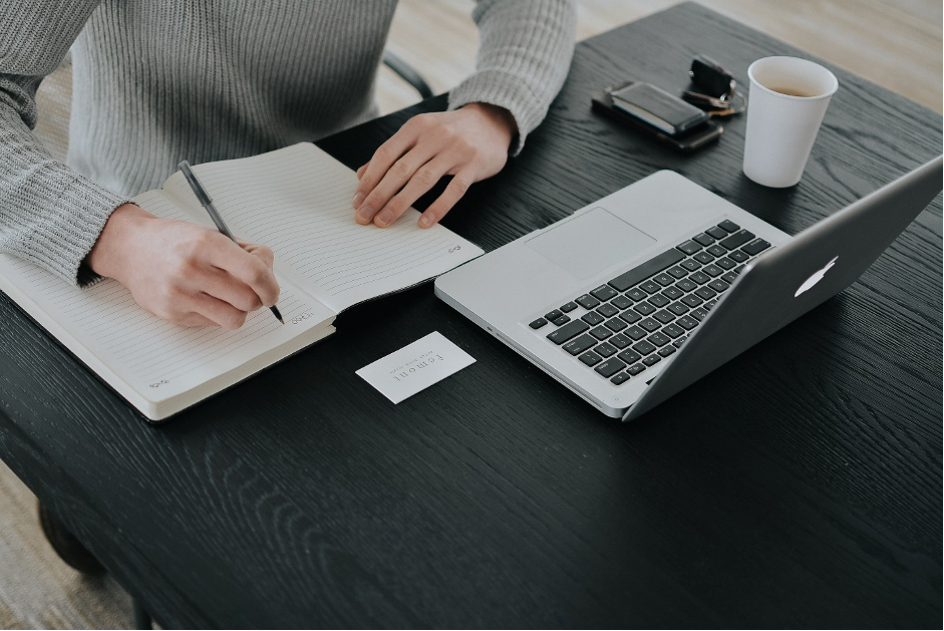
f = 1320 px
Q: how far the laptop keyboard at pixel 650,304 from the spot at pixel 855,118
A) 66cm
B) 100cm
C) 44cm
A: C
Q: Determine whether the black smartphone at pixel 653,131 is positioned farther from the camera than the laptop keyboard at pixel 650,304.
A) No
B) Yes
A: B
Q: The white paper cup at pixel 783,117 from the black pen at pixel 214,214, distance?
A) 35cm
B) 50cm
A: B
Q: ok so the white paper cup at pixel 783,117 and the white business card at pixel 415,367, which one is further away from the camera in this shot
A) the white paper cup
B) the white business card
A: A
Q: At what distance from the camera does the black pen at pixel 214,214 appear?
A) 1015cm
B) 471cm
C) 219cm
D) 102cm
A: D
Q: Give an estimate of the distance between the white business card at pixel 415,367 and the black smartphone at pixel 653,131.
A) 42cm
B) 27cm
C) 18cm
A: A
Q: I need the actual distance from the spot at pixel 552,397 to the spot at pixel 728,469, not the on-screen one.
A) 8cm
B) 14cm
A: B
